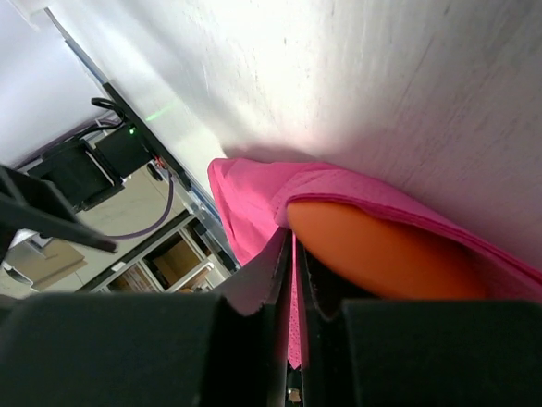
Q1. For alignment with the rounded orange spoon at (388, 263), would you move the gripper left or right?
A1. right

